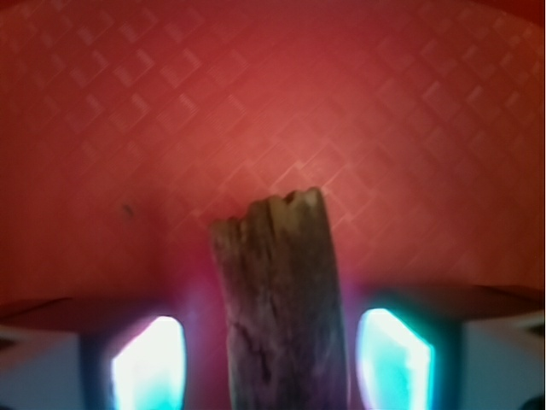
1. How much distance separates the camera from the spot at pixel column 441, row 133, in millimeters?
Looks like 76 millimeters.
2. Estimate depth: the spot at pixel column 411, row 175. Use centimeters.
Somewhere near 7.6 centimeters.
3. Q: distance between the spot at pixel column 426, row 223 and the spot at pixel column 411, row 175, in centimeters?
Best guess: 1.4 centimeters.
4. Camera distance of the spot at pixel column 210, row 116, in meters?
0.076 meters.
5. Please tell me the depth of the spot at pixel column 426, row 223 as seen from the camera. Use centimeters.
Somewhere near 7.6 centimeters.
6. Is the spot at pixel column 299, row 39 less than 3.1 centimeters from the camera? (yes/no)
no
